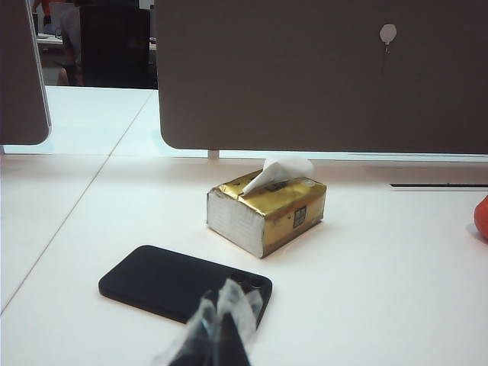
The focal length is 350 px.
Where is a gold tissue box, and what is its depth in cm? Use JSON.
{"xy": [261, 220], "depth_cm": 38.9}
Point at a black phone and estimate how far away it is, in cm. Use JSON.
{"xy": [160, 281], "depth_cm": 34.6}
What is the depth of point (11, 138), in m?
0.625
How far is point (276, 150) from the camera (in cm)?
69.9
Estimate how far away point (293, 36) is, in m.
0.610
